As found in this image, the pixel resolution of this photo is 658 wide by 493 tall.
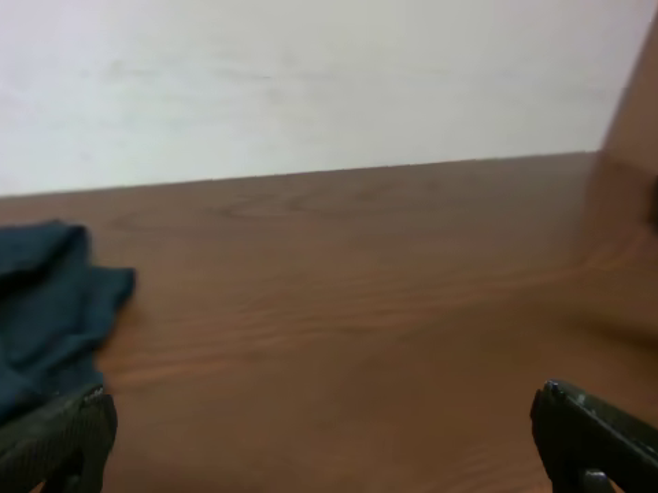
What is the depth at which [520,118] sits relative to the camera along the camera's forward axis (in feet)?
2.780

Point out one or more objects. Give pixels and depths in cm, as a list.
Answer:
- white wall (267, 82): 59.4 cm

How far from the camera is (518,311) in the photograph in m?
0.439

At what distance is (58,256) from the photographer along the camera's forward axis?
35.7 centimetres

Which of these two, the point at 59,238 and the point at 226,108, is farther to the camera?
the point at 226,108

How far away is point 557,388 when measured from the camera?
8.8 centimetres

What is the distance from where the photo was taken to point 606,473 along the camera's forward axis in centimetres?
7.4

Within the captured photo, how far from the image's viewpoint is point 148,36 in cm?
50.4

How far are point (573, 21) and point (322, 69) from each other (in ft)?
1.626

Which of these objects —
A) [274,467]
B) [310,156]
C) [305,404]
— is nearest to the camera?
[274,467]

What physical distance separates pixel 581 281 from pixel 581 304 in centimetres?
5.2

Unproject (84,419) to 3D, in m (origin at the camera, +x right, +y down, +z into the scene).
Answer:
(-0.047, 0.033, 0.084)

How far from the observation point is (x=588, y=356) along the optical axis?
0.392m

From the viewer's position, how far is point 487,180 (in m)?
0.759

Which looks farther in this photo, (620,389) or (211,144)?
(211,144)

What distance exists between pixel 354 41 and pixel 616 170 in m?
0.625

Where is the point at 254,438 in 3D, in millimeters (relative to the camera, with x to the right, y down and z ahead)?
(-48, 123, 283)

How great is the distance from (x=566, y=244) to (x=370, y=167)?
318 mm
